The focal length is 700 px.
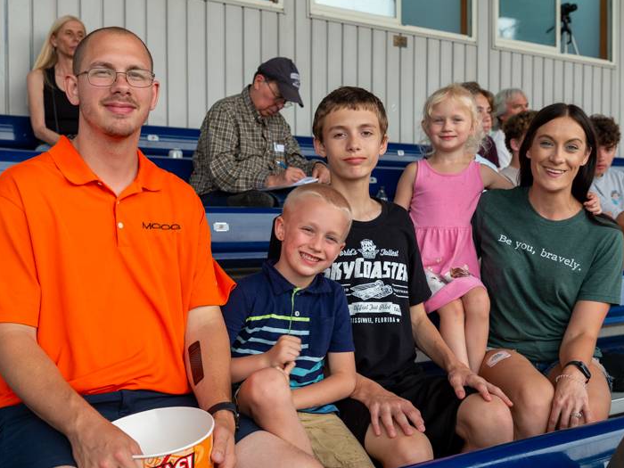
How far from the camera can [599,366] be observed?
6.85ft

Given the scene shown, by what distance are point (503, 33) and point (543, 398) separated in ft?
19.0

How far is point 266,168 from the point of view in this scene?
144 inches

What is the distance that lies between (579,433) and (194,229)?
93 cm

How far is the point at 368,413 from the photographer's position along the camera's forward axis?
1.73 meters

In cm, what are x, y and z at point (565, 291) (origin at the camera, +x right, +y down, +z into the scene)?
(76, 17, 212)

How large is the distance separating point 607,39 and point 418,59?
2.63m

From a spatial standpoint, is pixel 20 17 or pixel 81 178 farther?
pixel 20 17

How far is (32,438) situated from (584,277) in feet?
5.25

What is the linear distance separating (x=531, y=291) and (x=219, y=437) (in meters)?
1.22

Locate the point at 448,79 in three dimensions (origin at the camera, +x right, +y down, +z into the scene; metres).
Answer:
(1.29, -1.46, 6.65)

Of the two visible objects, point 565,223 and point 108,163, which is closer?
point 108,163

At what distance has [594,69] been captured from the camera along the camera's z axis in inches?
300

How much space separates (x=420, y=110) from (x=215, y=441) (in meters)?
5.58

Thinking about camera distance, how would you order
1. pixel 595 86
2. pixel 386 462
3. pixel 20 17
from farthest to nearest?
pixel 595 86, pixel 20 17, pixel 386 462

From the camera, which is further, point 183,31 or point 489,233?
point 183,31

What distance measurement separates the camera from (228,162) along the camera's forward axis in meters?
3.38

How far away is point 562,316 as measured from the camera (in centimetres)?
214

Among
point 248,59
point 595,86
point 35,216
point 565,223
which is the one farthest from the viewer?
point 595,86

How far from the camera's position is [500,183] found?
2.68 metres

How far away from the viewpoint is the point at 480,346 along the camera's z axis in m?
2.12

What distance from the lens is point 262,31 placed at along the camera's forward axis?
565 cm

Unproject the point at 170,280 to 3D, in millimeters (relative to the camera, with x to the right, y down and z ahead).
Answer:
(-312, 102, 1557)
